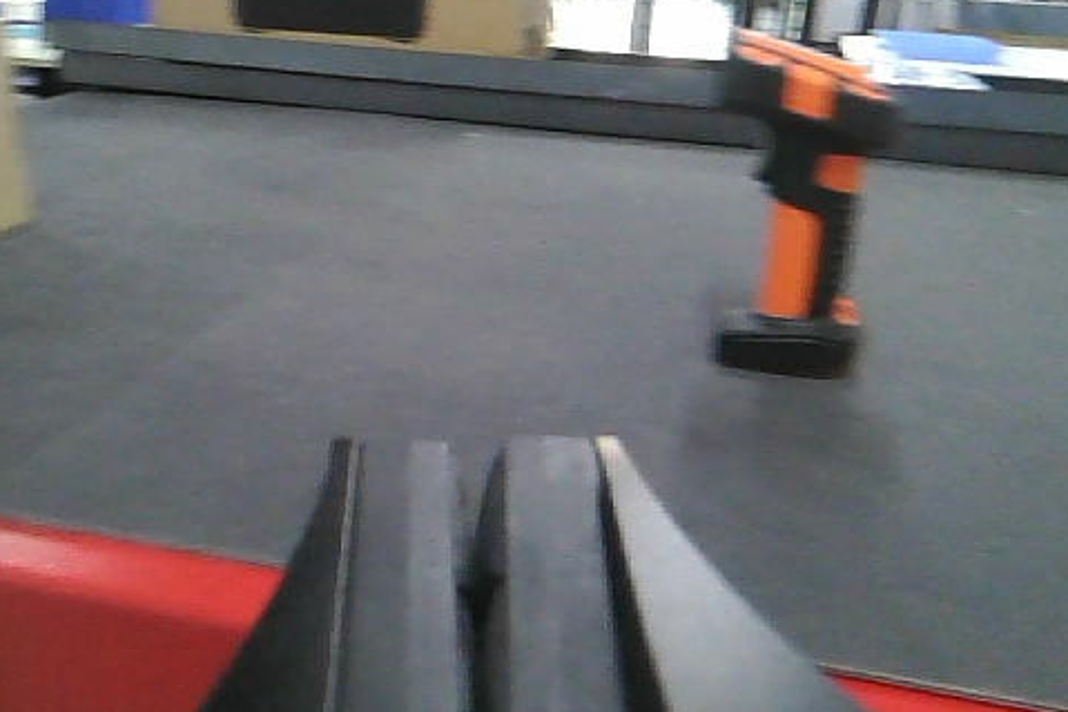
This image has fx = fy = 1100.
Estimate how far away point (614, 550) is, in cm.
9.9
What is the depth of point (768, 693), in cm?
7.8
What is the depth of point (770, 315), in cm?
60.3
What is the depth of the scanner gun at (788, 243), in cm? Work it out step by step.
True size ≈ 17.7 cm
Edge pixels: (770, 374), (816, 49)
Size in pixels = √((816 - 770)² + (374 - 49)²) = 328 px
Distance = focal length · true size / size in pixels = 1100 · 17.7 / 328 = 59.4 cm
